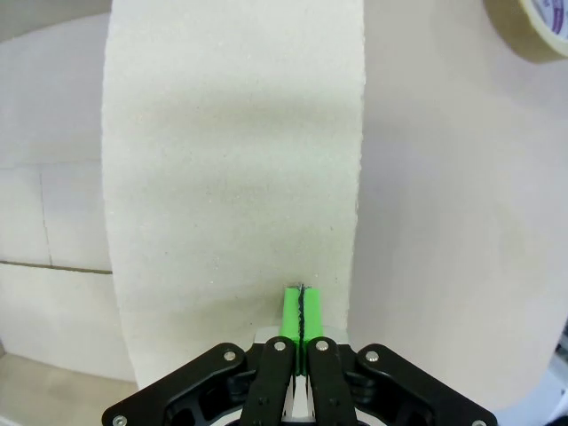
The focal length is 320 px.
**Question:** Of the point at 82,366 and the point at 63,198, which is a longer way from the camera?
Options: the point at 63,198 | the point at 82,366
**Answer:** the point at 82,366

**Question:** How far does the bench at 425,221 lie from the point of view of this shot?
Options: 250mm | 482mm
**Answer:** 250mm

**Question:** If I'm looking through this camera, how far away is the point at 499,57?
Options: 220mm | 123mm
**Answer:** 220mm

